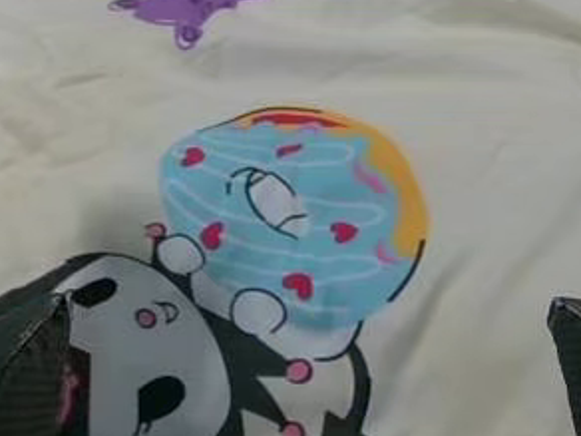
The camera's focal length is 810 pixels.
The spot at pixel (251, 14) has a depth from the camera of 472 mm.
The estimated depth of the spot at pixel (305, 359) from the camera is 333 mm.
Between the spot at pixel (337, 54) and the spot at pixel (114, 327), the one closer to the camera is the spot at pixel (114, 327).
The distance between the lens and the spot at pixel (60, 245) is 386 mm.
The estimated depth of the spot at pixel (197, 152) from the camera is 409 mm.
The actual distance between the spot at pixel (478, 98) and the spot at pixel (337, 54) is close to 82 mm.
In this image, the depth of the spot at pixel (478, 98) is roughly 397 mm.
